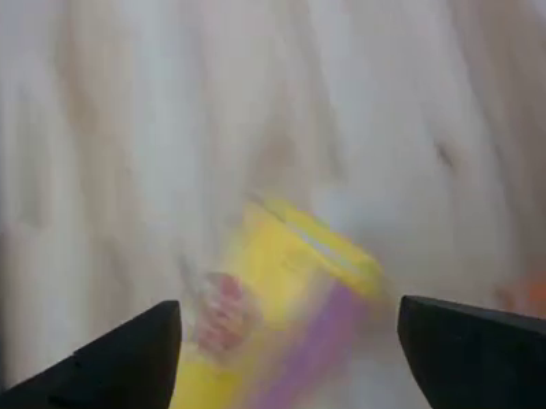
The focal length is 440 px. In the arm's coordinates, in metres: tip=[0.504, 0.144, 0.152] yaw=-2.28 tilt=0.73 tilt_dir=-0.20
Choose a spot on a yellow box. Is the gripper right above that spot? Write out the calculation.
Yellow box: pixel (270, 320)
Where the gripper would land: (294, 321)
Error right in the image ≈ -0.006 m
Error up in the image ≈ 0.000 m
Image right, in the arm's axes = (cos(yaw), sin(yaw)) = (cos(-2.28), sin(-2.28)) = (-0.651, -0.759)
Image up, in the arm's axes = (-sin(yaw), cos(yaw)) = (0.759, -0.651)
Move = error right · image right + error up · image up = -0.006 · (-0.651, -0.759) + 0.000 · (0.759, -0.651) = (0.004, 0.005) m
Target = tip + move = (0.504, 0.144) + (0.004, 0.005) = (0.508, 0.149) m
Length of the move = √(0.004² + 0.005²) = 0.006 m
Lined up (within 0.02 m)? 0.006 < 0.02, so yes
